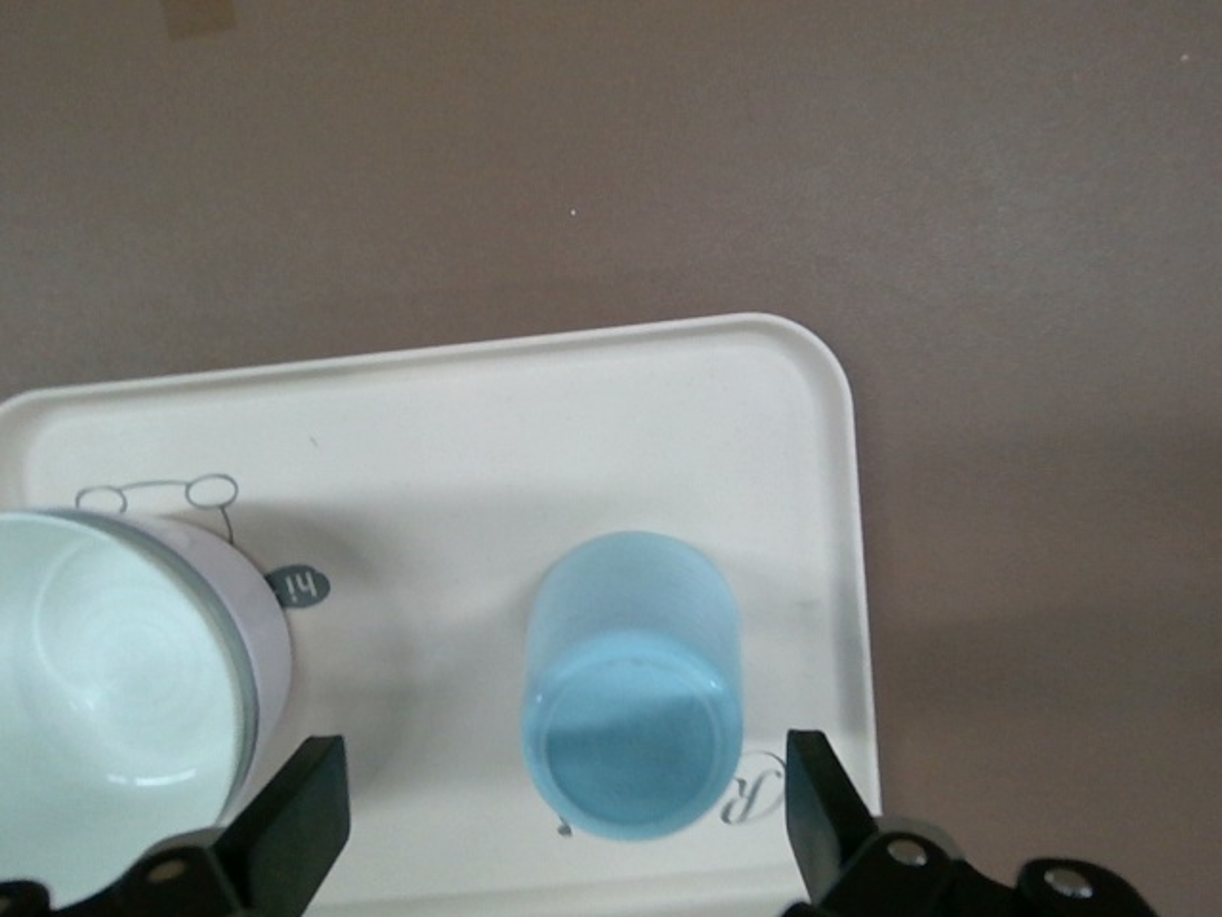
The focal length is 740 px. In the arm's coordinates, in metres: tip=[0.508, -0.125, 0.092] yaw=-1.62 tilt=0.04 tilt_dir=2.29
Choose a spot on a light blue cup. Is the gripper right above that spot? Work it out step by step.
Light blue cup: at (634, 658)
Spot straight below the gripper: (577, 709)
Gap right in the picture ≈ 0.014 m
Gap up in the picture ≈ 0.012 m
Picture right, in the arm's axes = (cos(yaw), sin(yaw)) = (cos(-1.62), sin(-1.62)) = (-0.049, -0.999)
Picture up, in the arm's axes = (-sin(yaw), cos(yaw)) = (0.999, -0.049)
Move = gap right × picture right + gap up × picture up = 0.014 × (-0.049, -0.999) + 0.012 × (0.999, -0.049) = (0.011, -0.015) m
Target = tip + move = (0.508, -0.125) + (0.011, -0.015) = (0.519, -0.140) m
Distance to move = √(0.011² + (-0.015)²) = 0.019 m
Lined up (within 0.02 m)? 0.019 < 0.02, so yes
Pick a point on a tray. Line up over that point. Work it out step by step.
Tray: at (405, 491)
Spot straight below the gripper: (577, 709)
Gap right in the picture ≈ -0.067 m
Gap up in the picture ≈ 0.043 m
Picture right, in the arm's axes = (cos(yaw), sin(yaw)) = (cos(-1.62), sin(-1.62)) = (-0.049, -0.999)
Picture up, in the arm's axes = (-sin(yaw), cos(yaw)) = (0.999, -0.049)
Move = gap right × picture right + gap up × picture up = -0.067 × (-0.049, -0.999) + 0.043 × (0.999, -0.049) = (0.046, 0.065) m
Target = tip + move = (0.508, -0.125) + (0.046, 0.065) = (0.554, -0.060) m
Distance to move = √(0.046² + 0.065²) = 0.080 m
Lined up before moving (within 0.02 m)? 0.080 ≥ 0.02, so no
